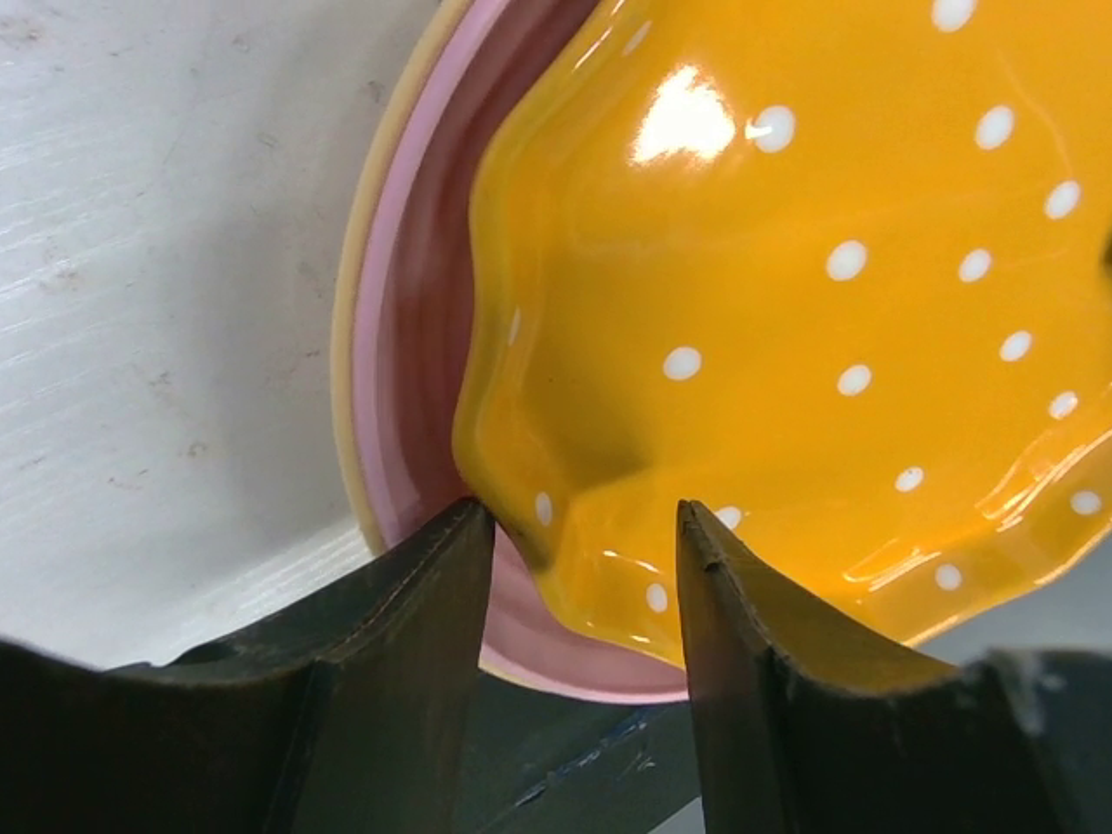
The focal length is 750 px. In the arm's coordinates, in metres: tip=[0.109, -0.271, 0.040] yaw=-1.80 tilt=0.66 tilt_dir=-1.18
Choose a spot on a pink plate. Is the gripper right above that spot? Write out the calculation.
Pink plate: pixel (414, 303)
Spot straight below the gripper: (564, 494)
Gap right in the image ≈ -0.025 m
Gap up in the image ≈ 0.045 m
Image right, in the arm's axes = (cos(yaw), sin(yaw)) = (cos(-1.80), sin(-1.80)) = (-0.227, -0.974)
Image up, in the arm's axes = (-sin(yaw), cos(yaw)) = (0.974, -0.227)
Move = gap right · image right + gap up · image up = -0.025 · (-0.227, -0.974) + 0.045 · (0.974, -0.227) = (0.050, 0.014) m
Target = tip + move = (0.109, -0.271) + (0.050, 0.014) = (0.159, -0.257) m
Distance to move = √(0.050² + 0.014²) = 0.052 m
Lined up (within 0.02 m)? 0.052 ≥ 0.02, so no
